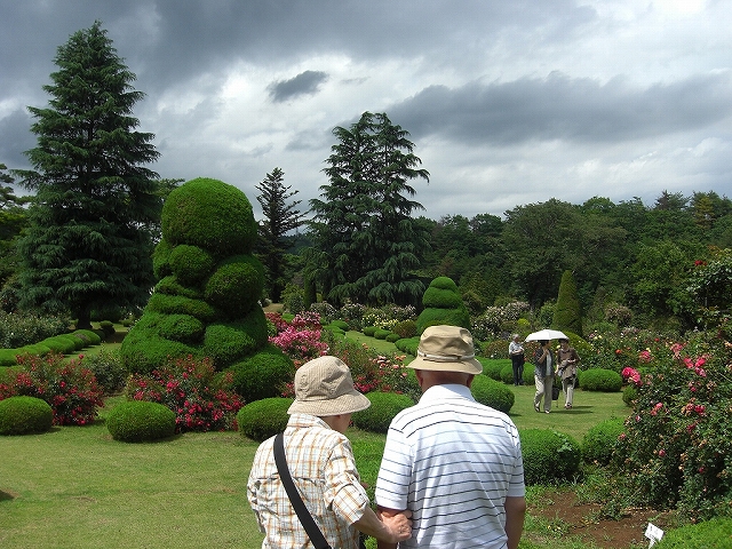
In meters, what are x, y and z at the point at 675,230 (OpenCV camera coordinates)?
(27.35, -3.89, 57.69)

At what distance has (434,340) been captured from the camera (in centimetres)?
293

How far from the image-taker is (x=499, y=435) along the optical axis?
2.77m

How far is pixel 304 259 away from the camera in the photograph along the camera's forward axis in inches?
1879

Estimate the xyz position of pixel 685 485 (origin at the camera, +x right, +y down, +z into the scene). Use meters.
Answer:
(3.14, 2.07, 6.41)

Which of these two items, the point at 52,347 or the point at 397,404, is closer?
the point at 397,404

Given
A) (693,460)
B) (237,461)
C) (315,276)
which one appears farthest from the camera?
(315,276)

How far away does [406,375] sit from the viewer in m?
14.5

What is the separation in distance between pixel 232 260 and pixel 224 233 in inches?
21.3

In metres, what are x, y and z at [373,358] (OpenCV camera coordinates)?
(0.17, 1.88, 14.60)

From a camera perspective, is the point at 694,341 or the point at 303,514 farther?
the point at 694,341

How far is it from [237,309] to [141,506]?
5882 mm

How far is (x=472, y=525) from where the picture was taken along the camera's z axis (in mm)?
2705

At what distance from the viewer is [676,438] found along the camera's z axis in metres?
6.72

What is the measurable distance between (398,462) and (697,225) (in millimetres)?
63973

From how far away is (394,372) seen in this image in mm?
14266

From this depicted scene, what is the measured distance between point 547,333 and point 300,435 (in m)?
12.1

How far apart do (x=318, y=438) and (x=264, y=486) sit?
1.10 ft

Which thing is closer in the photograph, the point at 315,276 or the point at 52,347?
the point at 52,347

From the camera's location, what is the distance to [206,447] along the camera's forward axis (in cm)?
1034

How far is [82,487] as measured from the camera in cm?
795

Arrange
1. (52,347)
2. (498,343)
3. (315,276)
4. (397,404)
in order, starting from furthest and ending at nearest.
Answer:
(315,276)
(498,343)
(52,347)
(397,404)

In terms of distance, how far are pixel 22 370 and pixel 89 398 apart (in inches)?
52.8
